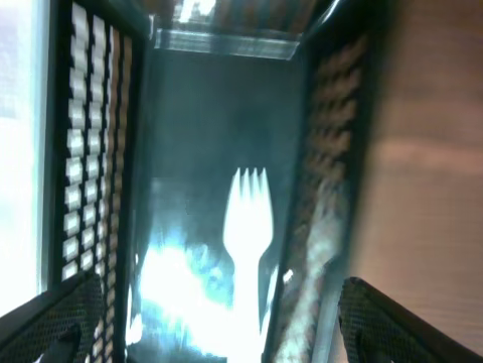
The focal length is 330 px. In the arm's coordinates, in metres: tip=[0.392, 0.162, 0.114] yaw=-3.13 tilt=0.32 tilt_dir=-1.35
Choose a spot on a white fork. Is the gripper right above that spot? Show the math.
White fork: at (249, 215)
Where the gripper would land: (232, 212)
Gap right in the picture: about 0.011 m
Gap up in the picture: about -0.001 m
Picture right, in the arm's axes = (cos(yaw), sin(yaw)) = (cos(-3.13), sin(-3.13)) = (-1.000, -0.012)
Picture up, in the arm's axes = (-sin(yaw), cos(yaw)) = (0.012, -1.000)
Move = gap right * picture right + gap up * picture up = 0.011 * (-1.000, -0.012) + (-0.001) * (0.012, -1.000) = (-0.011, 0.001) m
Goal = tip + move = (0.392, 0.162) + (-0.011, 0.001) = (0.381, 0.163) m
Distance to move = sqrt((-0.011)^2 + 0.001^2) = 0.011 m
Lined up (within 0.02 m)? 0.011 < 0.02, so yes
